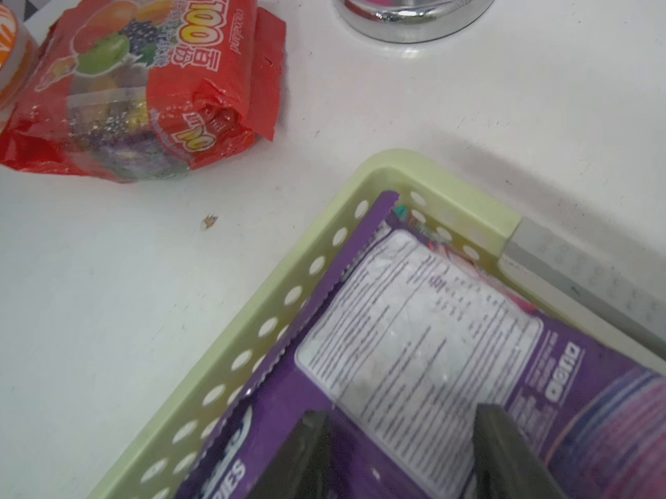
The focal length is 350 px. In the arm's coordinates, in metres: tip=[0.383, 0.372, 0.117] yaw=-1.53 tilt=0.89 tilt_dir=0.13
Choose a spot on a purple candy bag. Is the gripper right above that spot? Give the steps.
Purple candy bag: at (422, 343)
Going straight down, the gripper lands at: (385, 416)
Offset right in the picture ≈ 0.013 m
Offset up in the picture ≈ 0.020 m
Picture right, in the arm's axes = (cos(yaw), sin(yaw)) = (cos(-1.53), sin(-1.53)) = (0.041, -0.999)
Picture up, in the arm's axes = (-sin(yaw), cos(yaw)) = (0.999, 0.041)
Move = offset right * picture right + offset up * picture up = 0.013 * (0.041, -0.999) + 0.020 * (0.999, 0.041) = (0.021, -0.012) m
Goal = tip + move = (0.383, 0.372) + (0.021, -0.012) = (0.404, 0.360) m
Distance to move = sqrt(0.021^2 + (-0.012)^2) = 0.024 m
Lined up (within 0.02 m)? 0.024 >= 0.02, so no
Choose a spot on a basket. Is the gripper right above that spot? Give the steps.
Basket: at (422, 166)
Going straight down, the gripper lands at: (385, 416)
Offset right in the picture ≈ 0.017 m
Offset up in the picture ≈ 0.087 m
Picture right, in the arm's axes = (cos(yaw), sin(yaw)) = (cos(-1.53), sin(-1.53)) = (0.041, -0.999)
Picture up, in the arm's axes = (-sin(yaw), cos(yaw)) = (0.999, 0.041)
Move = offset right * picture right + offset up * picture up = 0.017 * (0.041, -0.999) + 0.087 * (0.999, 0.041) = (0.088, -0.013) m
Goal = tip + move = (0.383, 0.372) + (0.088, -0.013) = (0.471, 0.359) m
Distance to move = sqrt(0.088^2 + (-0.013)^2) = 0.089 m
Lined up (within 0.02 m)? 0.089 >= 0.02, so no
